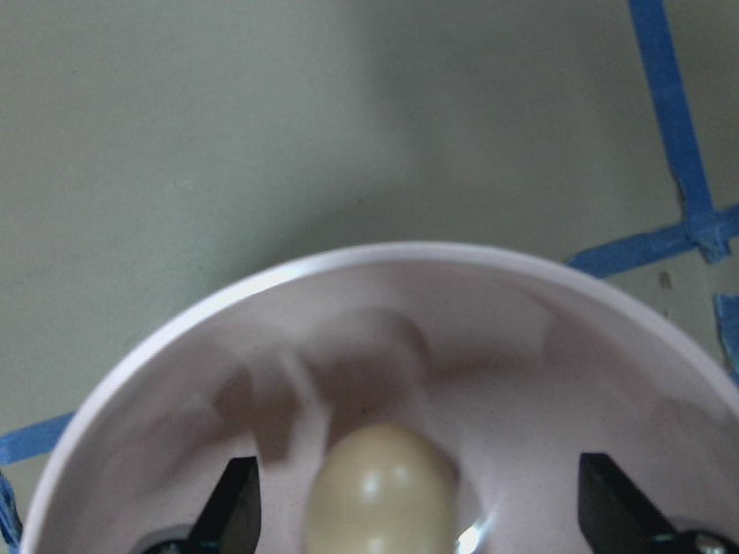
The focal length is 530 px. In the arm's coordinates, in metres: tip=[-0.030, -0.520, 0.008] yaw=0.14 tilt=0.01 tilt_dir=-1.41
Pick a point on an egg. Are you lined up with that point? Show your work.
Egg: pixel (381, 492)
Spot straight below the gripper: (414, 470)
Error right in the picture ≈ -0.010 m
Error up in the picture ≈ 0.003 m
Picture right, in the arm's axes = (cos(yaw), sin(yaw)) = (cos(0.14), sin(0.14)) = (0.990, 0.140)
Picture up, in the arm's axes = (-sin(yaw), cos(yaw)) = (-0.140, 0.990)
Move = error right × picture right + error up × picture up = -0.010 × (0.990, 0.140) + 0.003 × (-0.140, 0.990) = (-0.010, 0.002) m
New position = tip + move = (-0.030, -0.520) + (-0.010, 0.002) = (-0.040, -0.518) m
Length of the move = √((-0.010)² + 0.002²) = 0.010 m
Lined up (within 0.02 m)? 0.010 < 0.02, so yes
